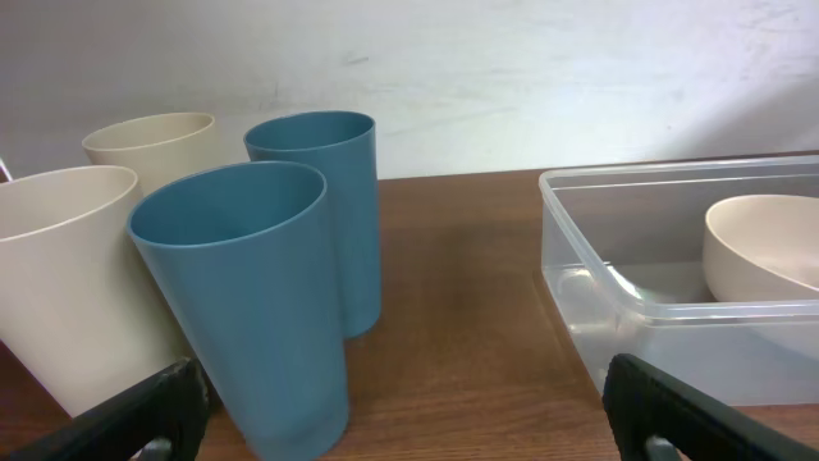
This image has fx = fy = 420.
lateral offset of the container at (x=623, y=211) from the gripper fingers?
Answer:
right 0.195 meters
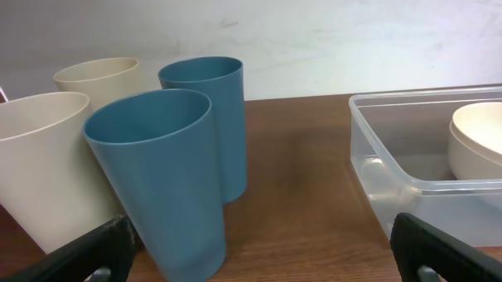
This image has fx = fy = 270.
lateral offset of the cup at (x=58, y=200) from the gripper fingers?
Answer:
left 0.177 meters
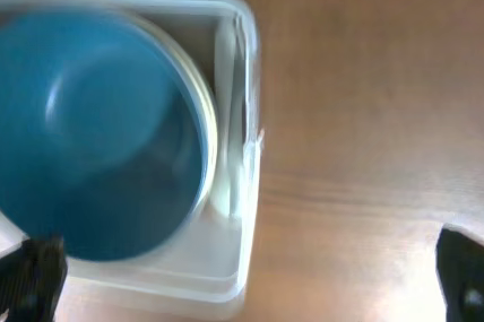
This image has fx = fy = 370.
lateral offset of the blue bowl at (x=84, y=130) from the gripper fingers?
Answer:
left 0.129 meters
